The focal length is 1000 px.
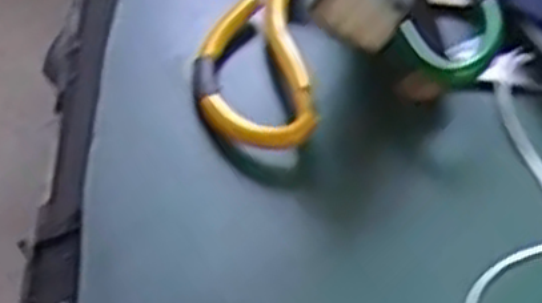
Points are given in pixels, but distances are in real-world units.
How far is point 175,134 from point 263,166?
0.132ft

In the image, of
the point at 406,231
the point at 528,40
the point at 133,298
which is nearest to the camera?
the point at 133,298

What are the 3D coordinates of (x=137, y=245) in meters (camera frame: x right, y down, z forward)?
(-0.053, 0.037, 0.398)

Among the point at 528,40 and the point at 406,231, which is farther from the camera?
the point at 528,40

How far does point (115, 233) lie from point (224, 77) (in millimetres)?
103

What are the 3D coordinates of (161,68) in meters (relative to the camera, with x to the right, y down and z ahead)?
(-0.050, -0.038, 0.456)

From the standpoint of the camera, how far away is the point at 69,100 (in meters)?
0.452

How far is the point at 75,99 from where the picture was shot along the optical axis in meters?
0.450

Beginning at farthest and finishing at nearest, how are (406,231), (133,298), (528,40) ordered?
(528,40) > (406,231) > (133,298)

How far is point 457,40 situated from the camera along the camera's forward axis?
489mm

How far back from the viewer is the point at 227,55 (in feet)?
1.558

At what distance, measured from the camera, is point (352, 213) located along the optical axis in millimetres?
432

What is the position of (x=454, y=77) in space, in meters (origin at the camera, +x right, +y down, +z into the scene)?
(0.082, -0.033, 0.441)

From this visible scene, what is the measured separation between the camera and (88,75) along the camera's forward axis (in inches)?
17.93

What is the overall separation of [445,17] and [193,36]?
0.126m

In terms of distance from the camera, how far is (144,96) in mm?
443

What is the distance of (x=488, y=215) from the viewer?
42.8cm

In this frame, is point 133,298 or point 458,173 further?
point 458,173

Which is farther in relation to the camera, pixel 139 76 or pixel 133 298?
pixel 139 76

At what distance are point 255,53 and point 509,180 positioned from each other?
0.451ft

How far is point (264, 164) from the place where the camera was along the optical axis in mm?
433

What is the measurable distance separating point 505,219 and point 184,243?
0.452ft

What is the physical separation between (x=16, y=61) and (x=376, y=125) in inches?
41.32
